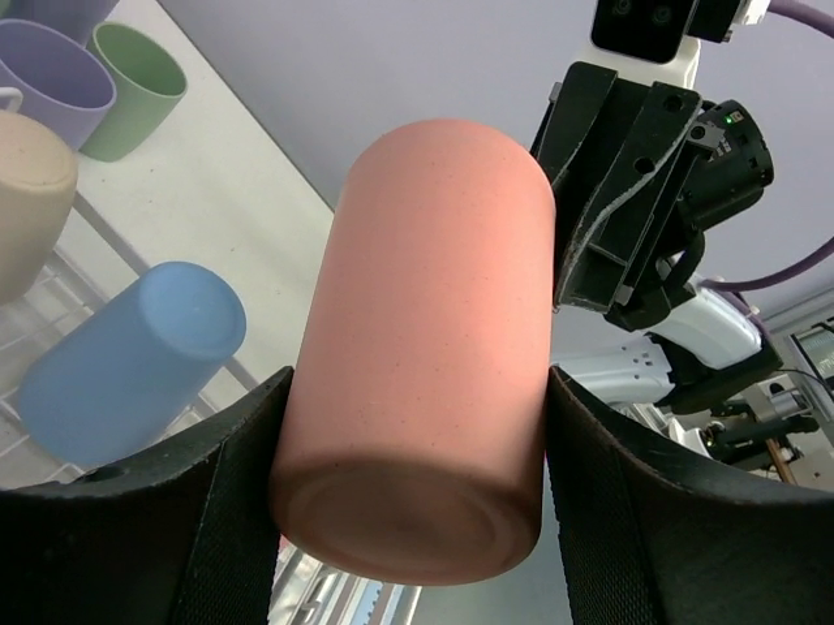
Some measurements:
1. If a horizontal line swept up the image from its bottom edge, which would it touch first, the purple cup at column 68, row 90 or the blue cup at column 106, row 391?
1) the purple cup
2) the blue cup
2)
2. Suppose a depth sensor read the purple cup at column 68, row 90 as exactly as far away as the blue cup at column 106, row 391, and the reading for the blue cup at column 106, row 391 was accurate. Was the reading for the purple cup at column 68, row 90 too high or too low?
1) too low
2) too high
1)
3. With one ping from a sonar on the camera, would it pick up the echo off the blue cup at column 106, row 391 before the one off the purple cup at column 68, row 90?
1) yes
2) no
1)
